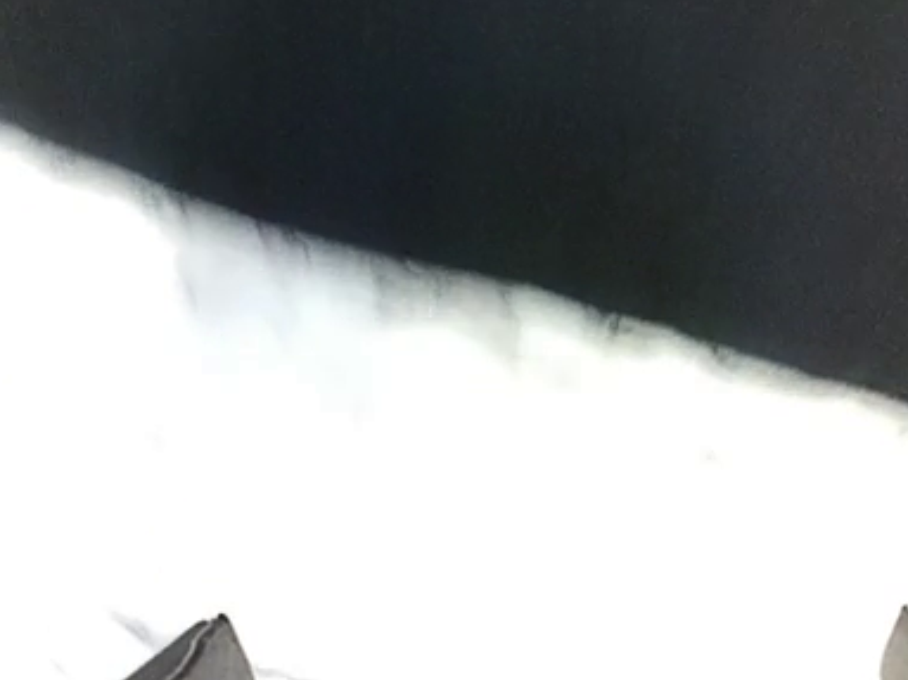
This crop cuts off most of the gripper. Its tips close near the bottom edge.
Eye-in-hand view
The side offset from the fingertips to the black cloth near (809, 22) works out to 0.048m right.
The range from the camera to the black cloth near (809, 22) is 0.147m.
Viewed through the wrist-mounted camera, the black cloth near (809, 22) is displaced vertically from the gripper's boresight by 0.068m up.
